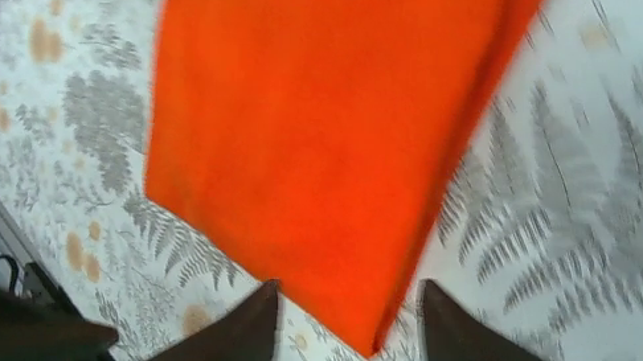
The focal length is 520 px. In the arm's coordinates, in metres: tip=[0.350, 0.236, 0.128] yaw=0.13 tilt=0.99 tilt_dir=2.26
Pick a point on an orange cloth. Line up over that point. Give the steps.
Orange cloth: pixel (340, 42)
Where the gripper would land: (507, 249)
Gap right in the picture ~ -0.074 m
Gap up in the picture ~ 0.097 m
Picture right, in the arm's axes = (cos(yaw), sin(yaw)) = (cos(0.13), sin(0.13)) = (0.992, 0.130)
Picture up, in the arm's axes = (-sin(yaw), cos(yaw)) = (-0.130, 0.992)
Move = gap right * picture right + gap up * picture up = -0.074 * (0.992, 0.130) + 0.097 * (-0.130, 0.992) = (-0.086, 0.087) m
Target = tip + move = (0.350, 0.236) + (-0.086, 0.087) = (0.264, 0.323) m
Distance to move = sqrt((-0.086)**2 + 0.087**2) = 0.122 m
Lined up before the move (within 0.02 m)? 0.122 >= 0.02, so no
